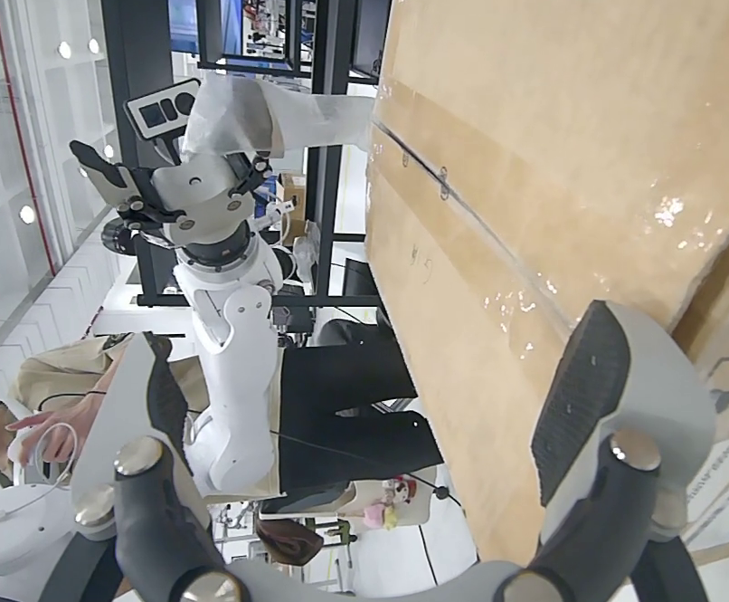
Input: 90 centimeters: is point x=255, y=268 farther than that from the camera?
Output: no
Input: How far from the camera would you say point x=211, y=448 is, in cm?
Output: 57.1
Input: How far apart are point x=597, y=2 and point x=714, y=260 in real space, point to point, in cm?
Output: 7.3
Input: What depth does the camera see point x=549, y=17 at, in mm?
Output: 122
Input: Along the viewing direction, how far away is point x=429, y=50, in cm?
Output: 21.0
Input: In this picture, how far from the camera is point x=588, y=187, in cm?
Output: 11.0
